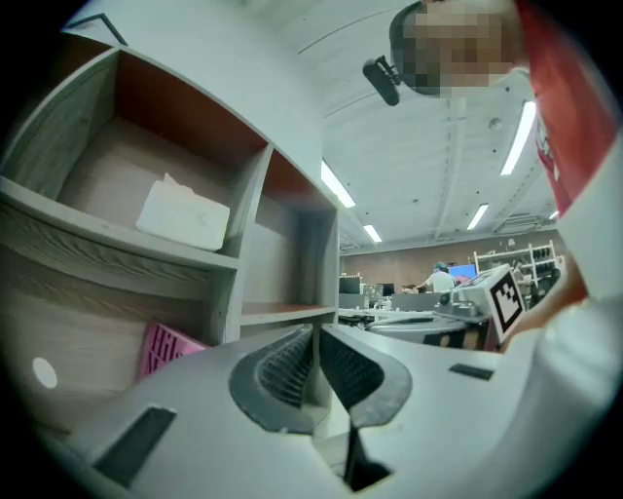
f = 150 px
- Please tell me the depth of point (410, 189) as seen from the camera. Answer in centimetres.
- It's 236.8 cm away.
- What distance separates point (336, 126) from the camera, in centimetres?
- Somewhere near 147.5 cm.
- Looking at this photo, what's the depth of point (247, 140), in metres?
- I'd say 0.206 m.
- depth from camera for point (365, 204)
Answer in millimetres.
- About 3014 mm from the camera.
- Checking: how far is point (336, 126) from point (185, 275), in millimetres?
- roughly 2084 mm
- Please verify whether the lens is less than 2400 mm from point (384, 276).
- No.
